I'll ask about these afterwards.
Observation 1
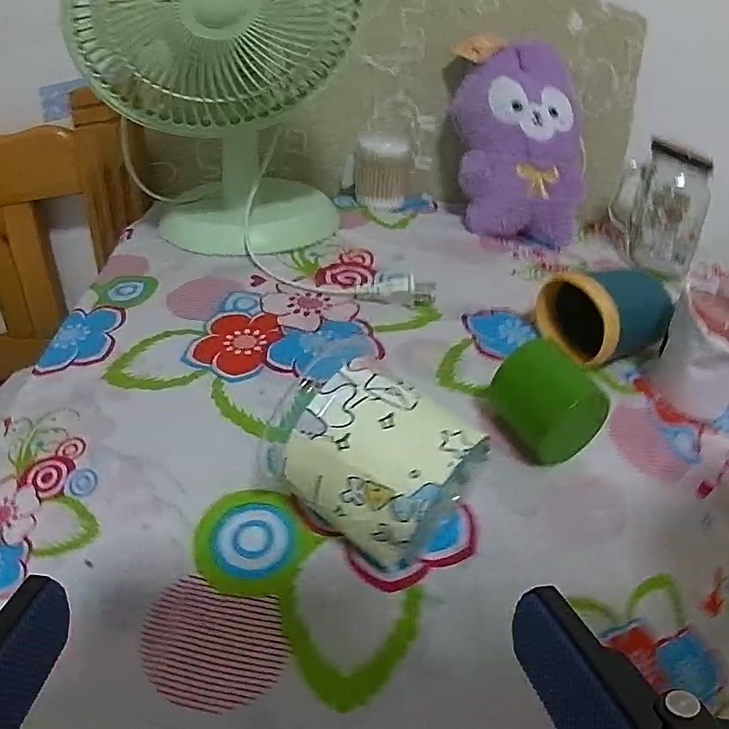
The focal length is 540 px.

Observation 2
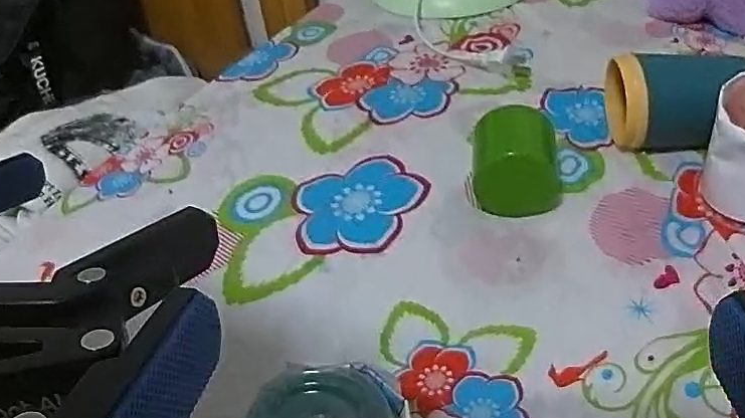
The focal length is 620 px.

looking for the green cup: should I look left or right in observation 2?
Right
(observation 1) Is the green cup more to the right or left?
Right
